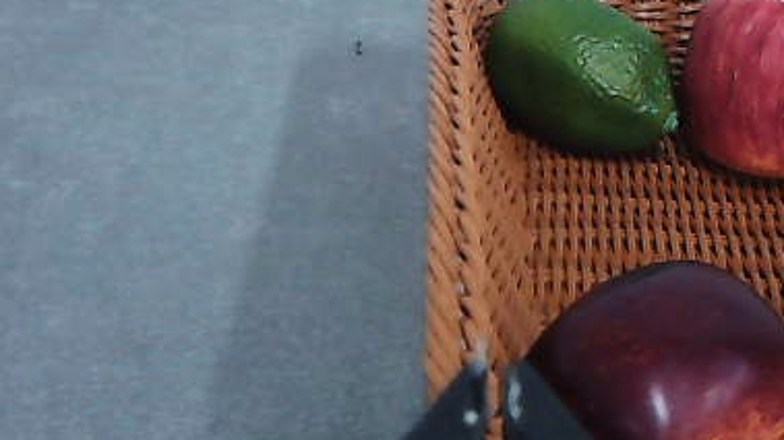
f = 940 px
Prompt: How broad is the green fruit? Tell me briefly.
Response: Probably around 80mm.

